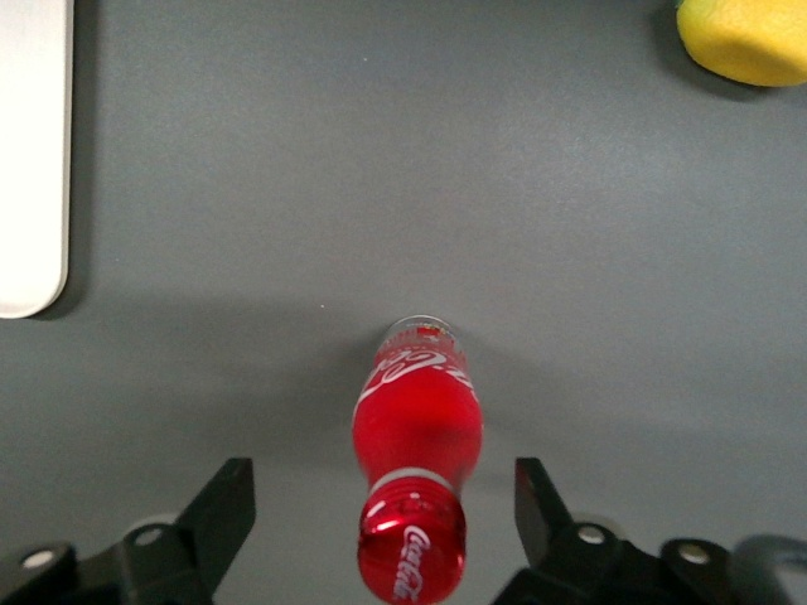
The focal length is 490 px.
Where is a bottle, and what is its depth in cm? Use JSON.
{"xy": [416, 434], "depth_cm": 15.3}
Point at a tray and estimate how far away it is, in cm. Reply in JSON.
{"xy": [33, 151], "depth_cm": 27.8}
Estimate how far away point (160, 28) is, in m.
0.269
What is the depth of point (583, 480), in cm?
31.2
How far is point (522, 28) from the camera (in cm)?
26.9
